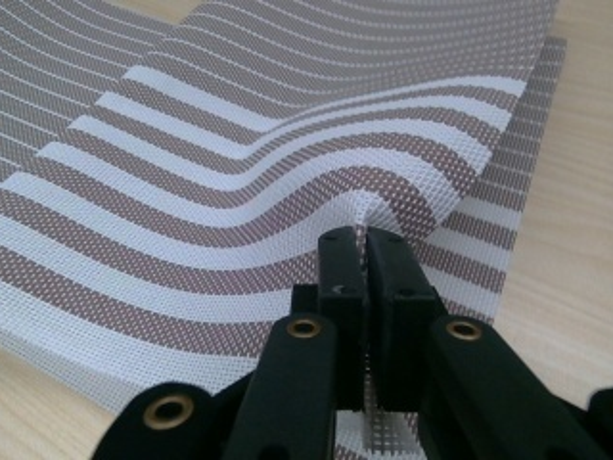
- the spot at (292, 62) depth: 0.259 m
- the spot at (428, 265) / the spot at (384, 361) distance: 0.103 m
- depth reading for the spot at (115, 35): 0.282 m
